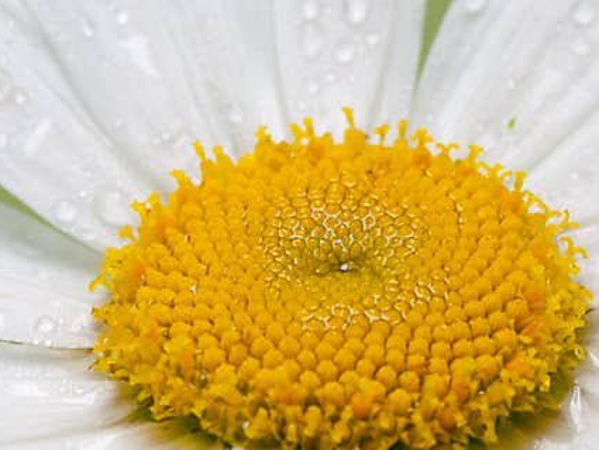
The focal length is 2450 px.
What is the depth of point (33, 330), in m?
0.08
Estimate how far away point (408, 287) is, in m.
0.08
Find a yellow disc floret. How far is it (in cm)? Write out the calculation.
Location: (344, 299)
Opposite edges: (95, 312), (589, 295)
Apparent span = √((589 − 95)² + (312 − 295)²) = 494 px
Real span ≈ 1.6 cm
Distance from the camera = focal length × real span ÷ apparent span = 2450 × 1.6 ÷ 494 = 7.9 cm
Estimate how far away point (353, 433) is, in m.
0.08
